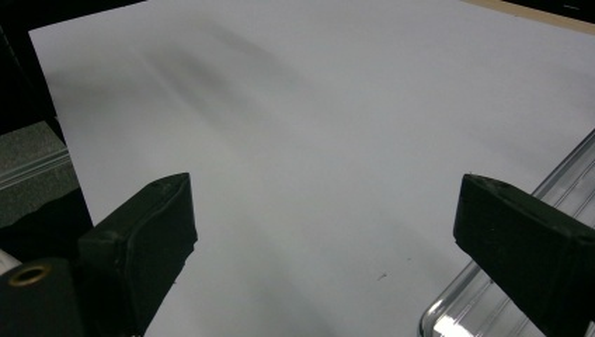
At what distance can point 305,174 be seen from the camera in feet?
0.71

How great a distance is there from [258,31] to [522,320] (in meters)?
0.38

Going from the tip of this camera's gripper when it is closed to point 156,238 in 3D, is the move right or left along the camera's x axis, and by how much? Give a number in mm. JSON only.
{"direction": "left", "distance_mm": 41}

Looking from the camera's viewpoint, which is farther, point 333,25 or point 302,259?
point 333,25

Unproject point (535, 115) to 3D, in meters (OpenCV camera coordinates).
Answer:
(0.195, -0.043, 0.247)

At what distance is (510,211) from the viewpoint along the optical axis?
74 mm

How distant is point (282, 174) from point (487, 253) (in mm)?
150

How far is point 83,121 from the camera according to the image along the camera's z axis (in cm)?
27.4

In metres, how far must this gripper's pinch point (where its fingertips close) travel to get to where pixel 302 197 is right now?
0.09

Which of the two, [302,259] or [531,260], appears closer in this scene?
[531,260]

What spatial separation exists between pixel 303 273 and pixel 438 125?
0.16 meters

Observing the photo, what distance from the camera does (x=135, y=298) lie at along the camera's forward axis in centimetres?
6.1

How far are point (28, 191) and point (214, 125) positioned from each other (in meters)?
1.19

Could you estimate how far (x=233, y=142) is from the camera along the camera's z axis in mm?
244

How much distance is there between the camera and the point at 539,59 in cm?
30.4

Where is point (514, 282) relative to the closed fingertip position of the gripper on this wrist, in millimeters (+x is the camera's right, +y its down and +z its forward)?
(44, 22, -38)

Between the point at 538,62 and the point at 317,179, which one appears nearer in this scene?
the point at 317,179

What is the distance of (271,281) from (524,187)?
0.17m

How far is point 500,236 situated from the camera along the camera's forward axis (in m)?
0.08

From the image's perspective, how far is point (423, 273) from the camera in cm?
16.4

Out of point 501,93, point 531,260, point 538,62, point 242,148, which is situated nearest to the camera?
point 531,260

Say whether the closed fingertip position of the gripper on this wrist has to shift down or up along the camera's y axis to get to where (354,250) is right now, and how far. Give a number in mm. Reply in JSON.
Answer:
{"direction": "down", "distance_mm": 41}

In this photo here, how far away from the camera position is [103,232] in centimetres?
6.1

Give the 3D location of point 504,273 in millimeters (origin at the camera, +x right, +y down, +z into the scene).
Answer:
(53, 27, 77)

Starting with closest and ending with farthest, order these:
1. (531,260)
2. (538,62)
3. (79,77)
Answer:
1. (531,260)
2. (538,62)
3. (79,77)

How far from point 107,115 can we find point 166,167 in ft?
0.34

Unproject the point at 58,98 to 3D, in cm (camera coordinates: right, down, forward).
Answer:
(-23.8, -6.9, 30.1)
